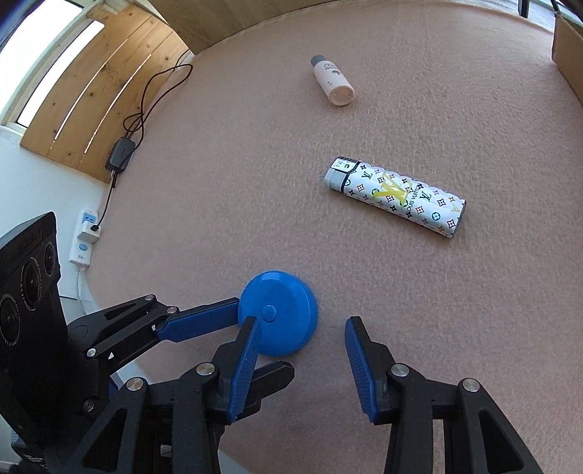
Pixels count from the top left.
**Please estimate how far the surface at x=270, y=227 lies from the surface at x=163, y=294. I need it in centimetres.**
13.6 cm

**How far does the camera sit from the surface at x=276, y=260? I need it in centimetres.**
15.9 cm

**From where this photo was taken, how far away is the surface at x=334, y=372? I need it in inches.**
4.7 in

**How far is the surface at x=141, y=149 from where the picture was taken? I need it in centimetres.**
37.7 cm

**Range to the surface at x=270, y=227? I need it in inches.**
6.7 in

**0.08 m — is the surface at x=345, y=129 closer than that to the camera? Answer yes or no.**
No

